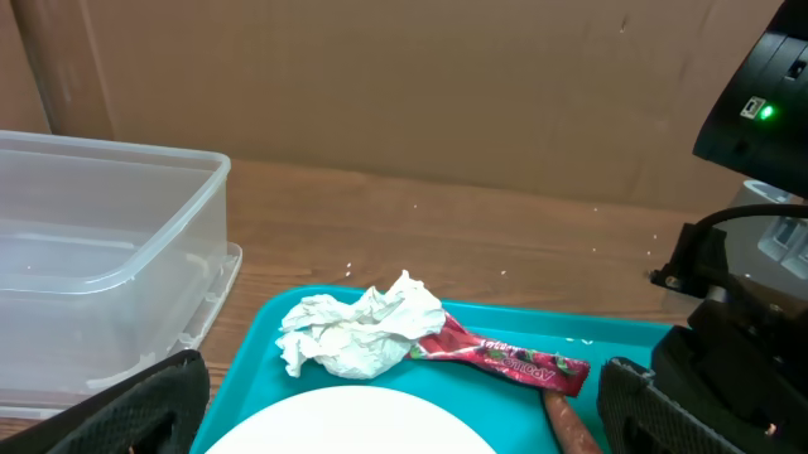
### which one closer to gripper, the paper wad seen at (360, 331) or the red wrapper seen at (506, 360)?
The paper wad

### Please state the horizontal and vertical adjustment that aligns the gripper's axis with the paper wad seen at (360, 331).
30 mm left, 111 mm down

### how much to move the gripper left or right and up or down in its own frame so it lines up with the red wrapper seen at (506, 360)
72 mm right, 139 mm down

